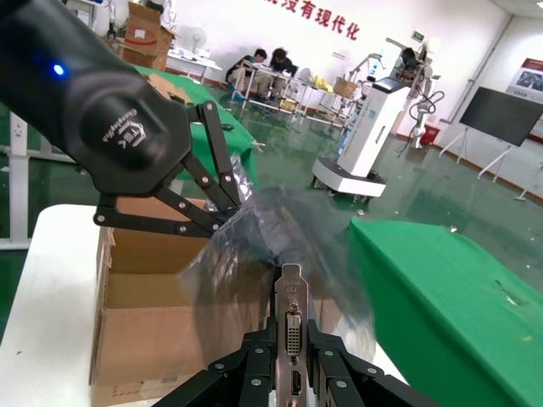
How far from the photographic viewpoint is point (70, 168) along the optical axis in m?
2.158

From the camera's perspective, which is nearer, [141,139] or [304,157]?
[141,139]

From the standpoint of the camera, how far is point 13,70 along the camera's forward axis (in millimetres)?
186

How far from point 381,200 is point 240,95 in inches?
115.54

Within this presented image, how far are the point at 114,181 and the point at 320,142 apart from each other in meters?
4.915

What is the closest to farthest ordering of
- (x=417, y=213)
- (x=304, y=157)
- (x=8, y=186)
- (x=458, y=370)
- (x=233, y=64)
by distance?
1. (x=458, y=370)
2. (x=8, y=186)
3. (x=417, y=213)
4. (x=304, y=157)
5. (x=233, y=64)

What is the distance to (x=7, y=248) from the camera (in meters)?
1.365

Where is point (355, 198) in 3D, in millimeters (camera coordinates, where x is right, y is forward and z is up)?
(828, 3375, 70)

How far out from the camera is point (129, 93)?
8.21 inches

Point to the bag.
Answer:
(254, 246)

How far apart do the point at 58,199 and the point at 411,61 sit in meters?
3.141

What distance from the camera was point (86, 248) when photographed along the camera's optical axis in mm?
605

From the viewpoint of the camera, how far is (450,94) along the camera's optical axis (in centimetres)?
669.5

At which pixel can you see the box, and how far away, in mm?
(144, 288), 565 mm

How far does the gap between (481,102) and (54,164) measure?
7.193 meters

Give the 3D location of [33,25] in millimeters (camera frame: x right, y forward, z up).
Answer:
(-132, 181, 99)

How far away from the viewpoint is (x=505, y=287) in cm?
111.4

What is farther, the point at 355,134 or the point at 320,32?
the point at 320,32

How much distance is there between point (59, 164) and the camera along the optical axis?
2.155 metres
